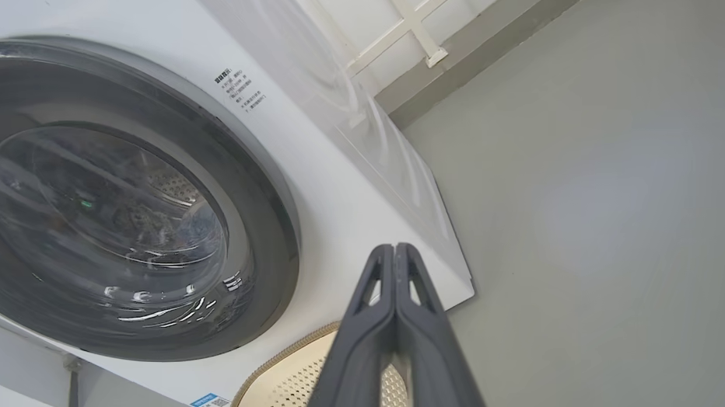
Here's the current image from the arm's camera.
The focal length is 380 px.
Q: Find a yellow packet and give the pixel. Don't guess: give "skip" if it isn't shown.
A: skip
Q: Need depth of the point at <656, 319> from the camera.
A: I'd say 403 mm.
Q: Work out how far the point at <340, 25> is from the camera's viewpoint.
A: 1126 mm or so.
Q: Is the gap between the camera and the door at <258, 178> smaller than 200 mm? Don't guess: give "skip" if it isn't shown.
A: no
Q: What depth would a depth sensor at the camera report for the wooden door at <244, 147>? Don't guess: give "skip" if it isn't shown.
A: skip
